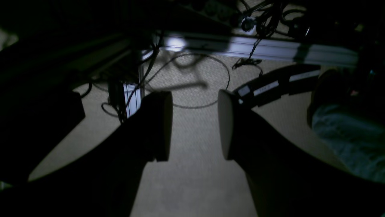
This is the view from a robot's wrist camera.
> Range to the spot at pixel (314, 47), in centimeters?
Approx. 43.1 cm
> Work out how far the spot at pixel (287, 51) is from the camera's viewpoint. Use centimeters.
Approx. 43.9 cm
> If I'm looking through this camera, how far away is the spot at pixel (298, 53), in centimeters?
Approx. 44.0 cm
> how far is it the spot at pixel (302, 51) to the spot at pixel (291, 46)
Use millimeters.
Approx. 34 mm
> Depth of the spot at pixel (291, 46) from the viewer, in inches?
Approx. 17.1 in
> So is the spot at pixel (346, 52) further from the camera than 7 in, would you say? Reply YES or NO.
YES
